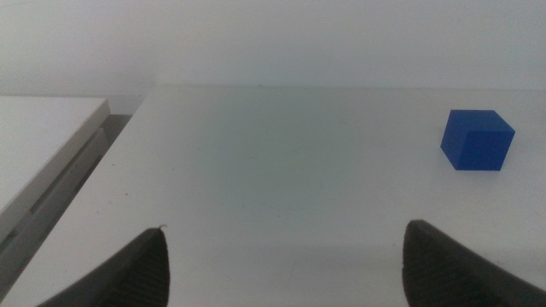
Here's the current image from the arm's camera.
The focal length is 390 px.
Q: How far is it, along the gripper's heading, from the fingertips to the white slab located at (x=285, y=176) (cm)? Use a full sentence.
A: The along-axis distance from the fingertips to the white slab located at (x=285, y=176) works out to 27.9 cm.
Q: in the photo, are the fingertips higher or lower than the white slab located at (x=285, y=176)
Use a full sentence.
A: In the photo, the fingertips appear lower than the white slab located at (x=285, y=176).
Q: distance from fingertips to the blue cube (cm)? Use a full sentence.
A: The blue cube is located 35.4 cm from the end effector's fingertips.
